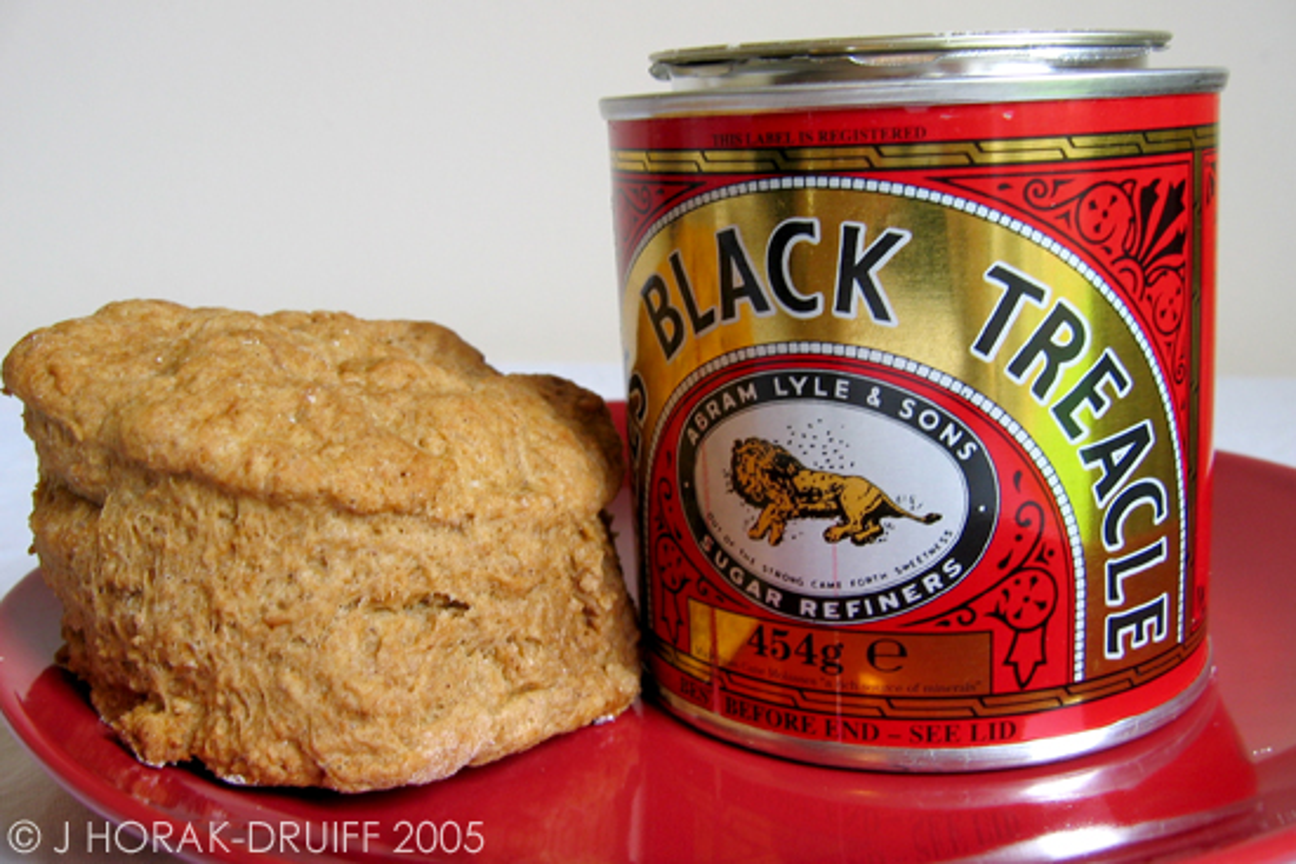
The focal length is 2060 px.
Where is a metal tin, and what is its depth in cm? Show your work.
Location: (922, 394)
Edge pixels: (908, 41), (936, 768)
Span in the image = sqrt((936 - 908)^2 + (768 - 41)^2) = 728 px
Actual span ≈ 9.1 cm
Distance from the camera = focal length * actual span / span in the image = 2060 * 9.1 / 728 = 25.8 cm
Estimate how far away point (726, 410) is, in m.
0.263
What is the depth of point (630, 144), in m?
0.270
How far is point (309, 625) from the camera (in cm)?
25.3
